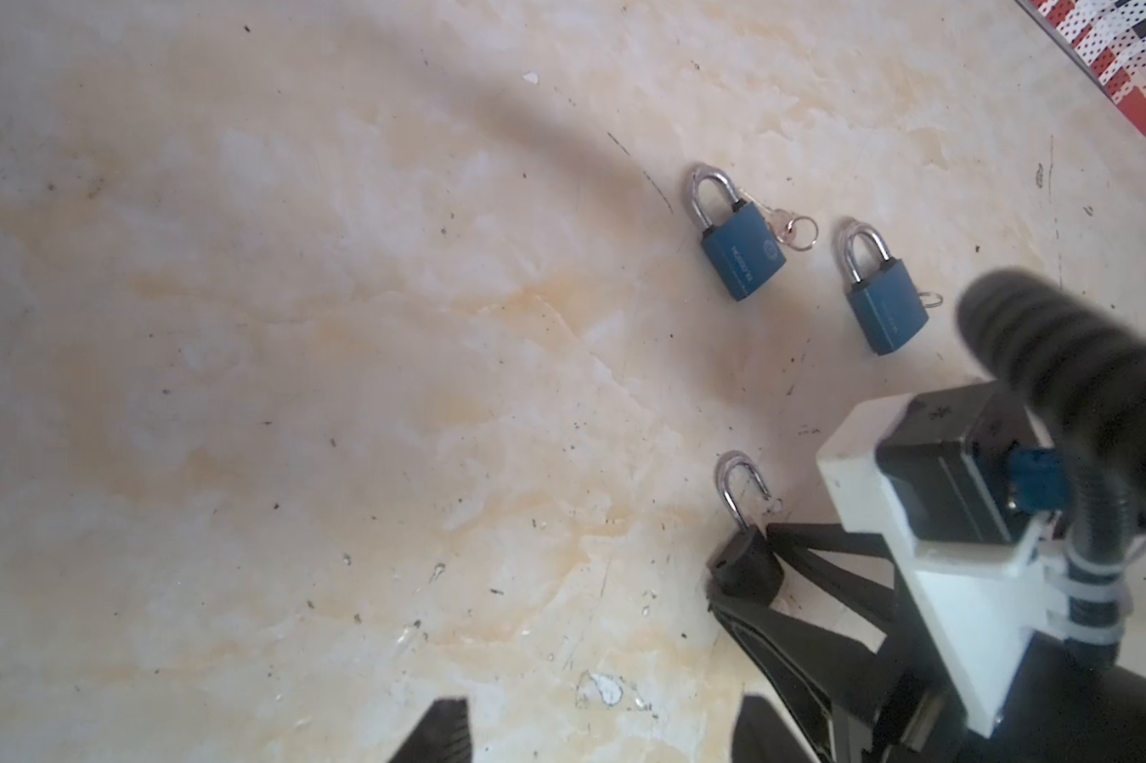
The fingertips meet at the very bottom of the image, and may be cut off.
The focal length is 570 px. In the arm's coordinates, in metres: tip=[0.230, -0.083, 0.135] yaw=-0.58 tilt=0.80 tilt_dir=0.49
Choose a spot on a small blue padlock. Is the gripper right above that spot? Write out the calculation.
Small blue padlock: pixel (884, 298)
Going straight down, the gripper lands at: (432, 633)
Offset right in the image ≈ 0.238 m
Offset up in the image ≈ 0.156 m
Image right, in the arm's axes = (cos(yaw), sin(yaw)) = (cos(-0.58), sin(-0.58)) = (0.836, -0.548)
Image up, in the arm's axes = (-sin(yaw), cos(yaw)) = (0.548, 0.836)
Move = offset right × image right + offset up × image up = 0.238 × (0.836, -0.548) + 0.156 × (0.548, 0.836) = (0.284, 0.000) m
Target = tip + move = (0.230, -0.083) + (0.284, 0.000) = (0.514, -0.083) m
Distance to move = √(0.284² + 0.000²) = 0.284 m
Lined up (within 0.02 m)? 0.284 ≥ 0.02, so no
